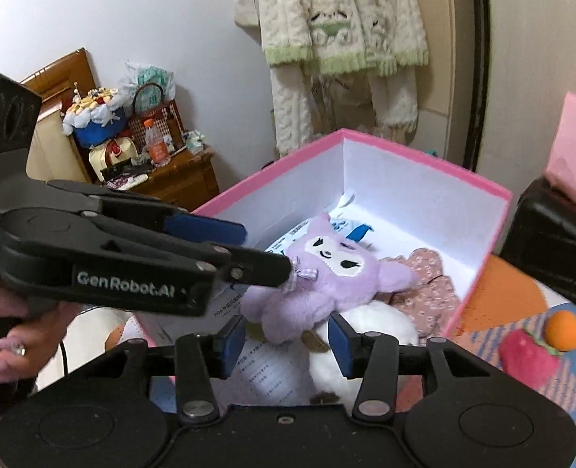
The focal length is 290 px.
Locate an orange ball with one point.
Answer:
[564, 330]

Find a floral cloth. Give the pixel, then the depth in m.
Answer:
(430,282), 0.247 m

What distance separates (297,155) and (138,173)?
81.7 cm

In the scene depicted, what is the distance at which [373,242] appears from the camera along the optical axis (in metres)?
0.33

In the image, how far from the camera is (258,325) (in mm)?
243

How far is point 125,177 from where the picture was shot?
0.90m

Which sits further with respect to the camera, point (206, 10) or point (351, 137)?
point (206, 10)

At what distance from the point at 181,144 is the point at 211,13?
0.64 m

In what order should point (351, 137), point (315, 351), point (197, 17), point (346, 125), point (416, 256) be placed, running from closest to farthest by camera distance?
point (315, 351) → point (416, 256) → point (351, 137) → point (197, 17) → point (346, 125)

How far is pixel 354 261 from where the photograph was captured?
200 mm

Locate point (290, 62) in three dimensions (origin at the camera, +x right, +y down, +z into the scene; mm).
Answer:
(8, -478, 732)

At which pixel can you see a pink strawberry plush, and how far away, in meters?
[528,358], 0.167 meters

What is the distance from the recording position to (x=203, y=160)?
97.9 centimetres

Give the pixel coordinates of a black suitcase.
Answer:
[558,234]

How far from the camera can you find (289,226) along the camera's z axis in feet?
1.09

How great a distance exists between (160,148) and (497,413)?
1.07 m

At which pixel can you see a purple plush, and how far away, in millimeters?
[330, 266], 196 millimeters

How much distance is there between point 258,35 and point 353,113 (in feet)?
1.92

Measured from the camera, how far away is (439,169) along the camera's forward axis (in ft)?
0.85

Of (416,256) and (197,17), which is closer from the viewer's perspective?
(416,256)

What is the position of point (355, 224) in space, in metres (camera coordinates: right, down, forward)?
(0.065, -0.009, 0.280)

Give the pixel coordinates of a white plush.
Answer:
[370, 326]

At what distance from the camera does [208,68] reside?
1148 millimetres
